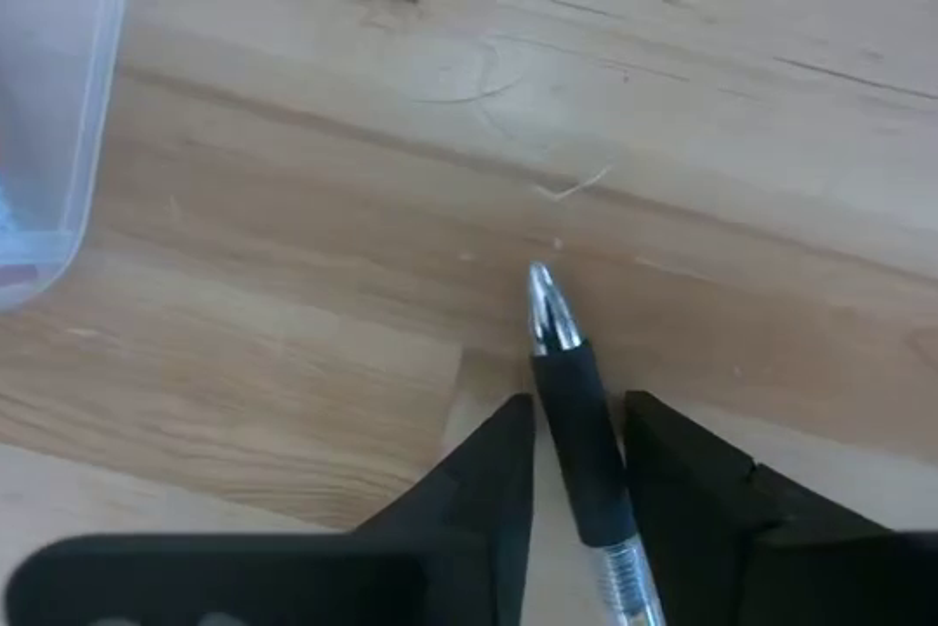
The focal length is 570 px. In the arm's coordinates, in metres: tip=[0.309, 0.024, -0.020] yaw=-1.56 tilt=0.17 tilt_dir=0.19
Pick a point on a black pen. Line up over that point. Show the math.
Black pen: at (567, 392)
Where the gripper would land: (579, 412)
Offset right in the picture ~ -0.002 m
Offset up in the picture ~ 0.006 m
Picture right, in the arm's axes = (cos(yaw), sin(yaw)) = (cos(-1.56), sin(-1.56)) = (0.011, -1.000)
Picture up, in the arm's axes = (-sin(yaw), cos(yaw)) = (1.000, 0.011)
Move = offset right * picture right + offset up * picture up = -0.002 * (0.011, -1.000) + 0.006 * (1.000, 0.011) = (0.006, 0.002) m
Target = tip + move = (0.309, 0.024) + (0.006, 0.002) = (0.315, 0.026) m
Length of the move = sqrt(0.006**2 + 0.002**2) = 0.006 m
Lined up already (within 0.02 m)? 0.006 < 0.02, so yes
